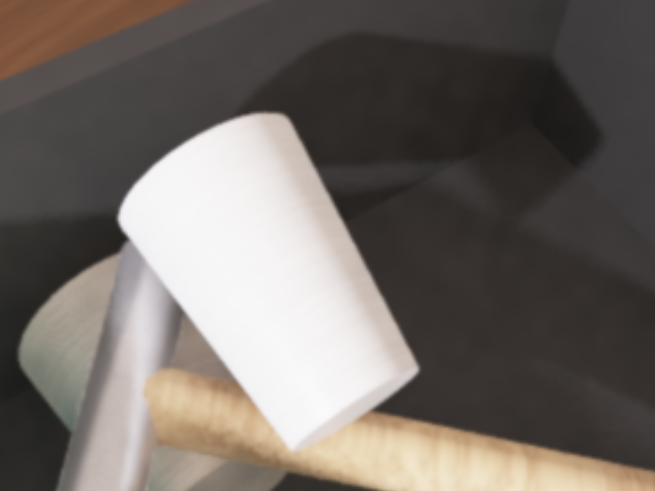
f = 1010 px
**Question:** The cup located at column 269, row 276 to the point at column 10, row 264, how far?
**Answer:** Approx. 119 mm

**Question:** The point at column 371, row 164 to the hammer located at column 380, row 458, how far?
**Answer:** Approx. 165 mm

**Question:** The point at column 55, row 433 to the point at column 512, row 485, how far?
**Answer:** Approx. 194 mm

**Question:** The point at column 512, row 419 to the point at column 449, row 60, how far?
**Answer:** Approx. 156 mm

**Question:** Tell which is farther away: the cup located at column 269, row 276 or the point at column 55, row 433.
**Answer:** The point at column 55, row 433

